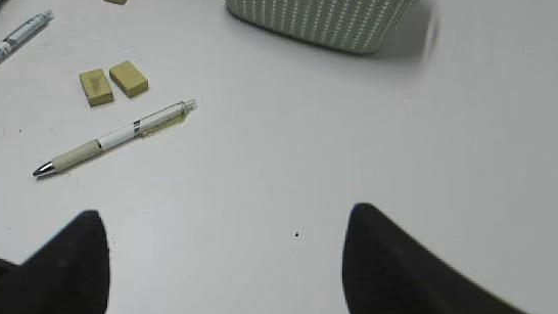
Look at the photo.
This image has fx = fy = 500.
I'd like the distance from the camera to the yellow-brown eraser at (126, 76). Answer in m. Maybe 0.451 metres.
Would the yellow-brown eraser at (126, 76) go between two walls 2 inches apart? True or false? true
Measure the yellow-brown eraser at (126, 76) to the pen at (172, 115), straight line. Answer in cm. About 5.8 centimetres apart.
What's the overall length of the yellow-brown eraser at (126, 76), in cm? It's 3.4 centimetres long.
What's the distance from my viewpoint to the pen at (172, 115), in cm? It's about 43.6 centimetres away.
